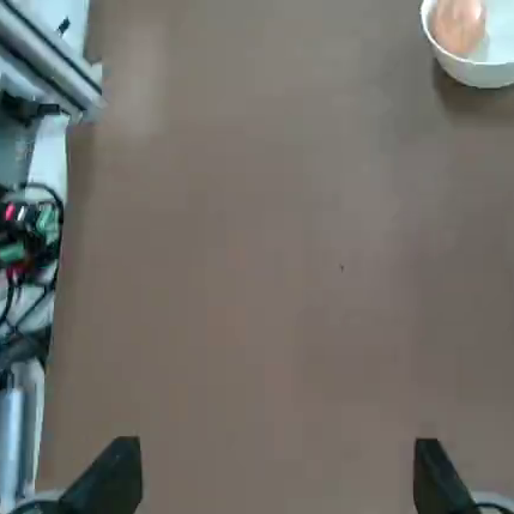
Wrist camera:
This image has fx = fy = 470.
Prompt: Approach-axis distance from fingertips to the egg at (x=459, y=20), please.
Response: 0.271 meters.

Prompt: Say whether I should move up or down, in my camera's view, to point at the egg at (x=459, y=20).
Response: Up.

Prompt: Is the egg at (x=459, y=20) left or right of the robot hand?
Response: Right.

